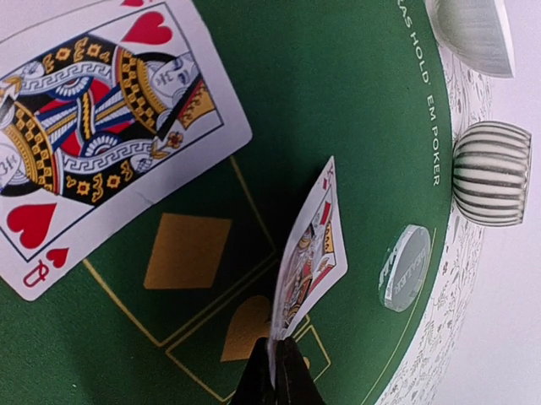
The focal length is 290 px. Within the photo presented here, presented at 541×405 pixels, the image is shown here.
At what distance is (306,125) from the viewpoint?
10.7 cm

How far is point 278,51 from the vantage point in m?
0.094

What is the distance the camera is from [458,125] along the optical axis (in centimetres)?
24.1

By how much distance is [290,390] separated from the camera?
0.061m

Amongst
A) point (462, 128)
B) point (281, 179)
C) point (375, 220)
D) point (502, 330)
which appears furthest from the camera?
point (502, 330)

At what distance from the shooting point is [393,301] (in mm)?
164

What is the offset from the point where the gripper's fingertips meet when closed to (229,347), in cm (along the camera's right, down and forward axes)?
(-1.8, 0.3, 0.5)

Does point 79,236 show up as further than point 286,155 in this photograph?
No

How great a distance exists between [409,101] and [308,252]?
0.122 metres

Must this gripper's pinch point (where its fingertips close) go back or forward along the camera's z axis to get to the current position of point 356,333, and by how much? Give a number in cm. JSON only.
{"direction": "forward", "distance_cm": 6.3}

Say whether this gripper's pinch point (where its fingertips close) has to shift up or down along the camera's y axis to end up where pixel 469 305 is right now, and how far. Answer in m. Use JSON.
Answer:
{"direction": "down", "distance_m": 0.144}

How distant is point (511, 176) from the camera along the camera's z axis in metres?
0.175

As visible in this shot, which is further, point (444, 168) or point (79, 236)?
point (444, 168)

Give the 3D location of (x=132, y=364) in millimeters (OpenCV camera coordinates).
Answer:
(-45, 53, 75)

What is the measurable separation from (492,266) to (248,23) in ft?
1.755

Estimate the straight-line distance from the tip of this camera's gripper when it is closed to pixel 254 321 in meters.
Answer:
0.015

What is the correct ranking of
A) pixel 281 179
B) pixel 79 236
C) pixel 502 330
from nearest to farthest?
pixel 79 236 → pixel 281 179 → pixel 502 330

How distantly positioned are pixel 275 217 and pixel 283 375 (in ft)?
0.179

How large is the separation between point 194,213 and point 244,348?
0.060 metres

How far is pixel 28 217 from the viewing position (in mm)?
52

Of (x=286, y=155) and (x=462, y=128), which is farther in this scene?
(x=462, y=128)

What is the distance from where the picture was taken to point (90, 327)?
6.6 cm

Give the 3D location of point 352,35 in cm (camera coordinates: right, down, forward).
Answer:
(3.8, -7.9, 11.8)

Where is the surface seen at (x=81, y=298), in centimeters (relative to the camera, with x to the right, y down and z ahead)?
(-5.3, 2.7, 6.4)

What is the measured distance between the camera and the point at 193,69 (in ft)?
0.244

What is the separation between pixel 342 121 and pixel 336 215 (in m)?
0.042

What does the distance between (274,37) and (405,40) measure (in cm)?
11.4
